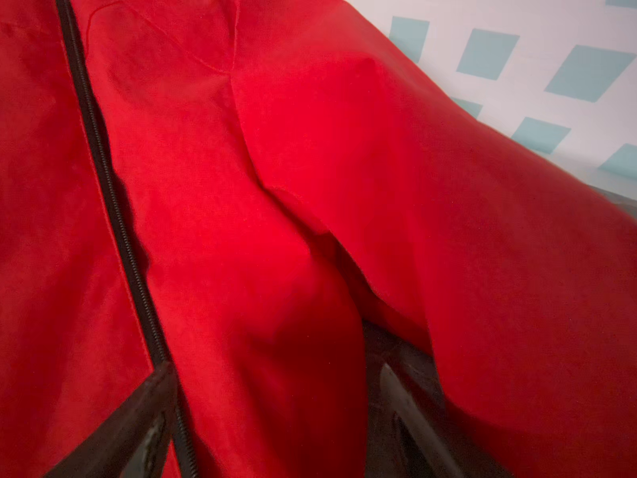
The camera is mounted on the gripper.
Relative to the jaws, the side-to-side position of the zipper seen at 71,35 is 12.7 cm left.
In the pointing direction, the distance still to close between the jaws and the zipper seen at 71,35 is 12.8 cm.
